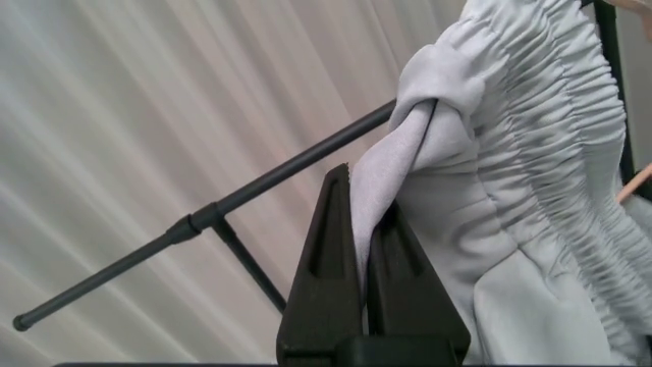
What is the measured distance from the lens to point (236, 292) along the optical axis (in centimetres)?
130.0

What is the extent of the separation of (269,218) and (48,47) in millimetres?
841

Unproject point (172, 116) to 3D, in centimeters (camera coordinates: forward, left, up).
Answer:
(104.3, 48.3, 22.3)

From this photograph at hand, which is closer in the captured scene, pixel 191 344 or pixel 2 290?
pixel 2 290

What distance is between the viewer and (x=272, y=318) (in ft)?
4.476

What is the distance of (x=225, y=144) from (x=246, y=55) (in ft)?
0.965

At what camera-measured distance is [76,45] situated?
92.5 cm

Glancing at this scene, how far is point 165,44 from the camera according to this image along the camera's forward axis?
0.974 metres

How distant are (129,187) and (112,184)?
0.171ft

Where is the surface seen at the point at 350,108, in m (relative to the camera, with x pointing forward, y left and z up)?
(1.145, -0.094, 0.271)

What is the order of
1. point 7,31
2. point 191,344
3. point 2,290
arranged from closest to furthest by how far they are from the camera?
point 7,31 < point 2,290 < point 191,344

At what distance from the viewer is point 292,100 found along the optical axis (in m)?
1.102

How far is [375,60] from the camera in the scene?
3.620ft

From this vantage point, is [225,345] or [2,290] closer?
[2,290]

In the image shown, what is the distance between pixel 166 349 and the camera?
129.9 cm

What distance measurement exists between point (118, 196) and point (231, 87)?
1.719 ft

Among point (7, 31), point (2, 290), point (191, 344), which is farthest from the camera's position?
point (191, 344)

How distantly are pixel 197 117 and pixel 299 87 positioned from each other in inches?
13.65

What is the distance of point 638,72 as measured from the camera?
51.93 inches

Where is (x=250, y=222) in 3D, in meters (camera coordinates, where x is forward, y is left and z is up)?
(1.237, 0.278, -0.137)

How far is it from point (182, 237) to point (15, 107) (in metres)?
0.870

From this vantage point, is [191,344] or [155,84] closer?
[155,84]

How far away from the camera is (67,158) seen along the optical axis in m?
1.010
